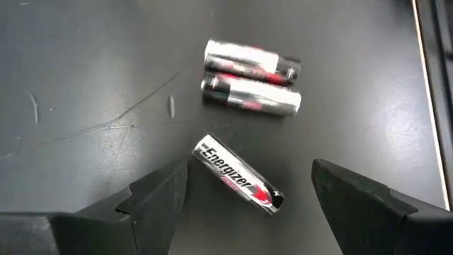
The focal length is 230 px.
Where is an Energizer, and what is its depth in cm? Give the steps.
Position in the image: (237, 176)
Edge pixels: (198, 142), (279, 209)
Apparent span = √((279 − 198)² + (209 − 142)²) = 105 px
True span ≈ 5.4 cm
Distance = focal length × true span ÷ apparent span = 230 × 5.4 ÷ 105 = 11.8 cm
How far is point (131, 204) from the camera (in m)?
0.062
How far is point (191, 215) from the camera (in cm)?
11.9
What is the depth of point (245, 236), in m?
0.123
